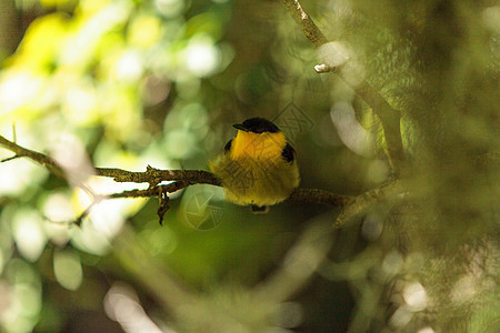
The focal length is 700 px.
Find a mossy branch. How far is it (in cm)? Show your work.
Pixel: (167, 175)
Endpoints: (7, 159), (350, 202)
Apparent span = √((350 - 7)² + (202 - 159)²) = 346 px
Actual span ≈ 25.4 cm
Distance = focal length · actual span / apparent span = 700 · 25.4 / 346 = 51.4 cm
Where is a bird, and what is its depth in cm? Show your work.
Pixel: (257, 165)
Endpoints: (256, 118), (258, 212)
Apparent span = √((258 - 256)² + (212 - 118)²) = 94 px
Actual span ≈ 7.7 cm
Distance = focal length · actual span / apparent span = 700 · 7.7 / 94 = 57.3 cm
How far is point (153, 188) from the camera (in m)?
0.52
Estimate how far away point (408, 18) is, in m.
0.44
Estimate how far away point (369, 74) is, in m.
0.45
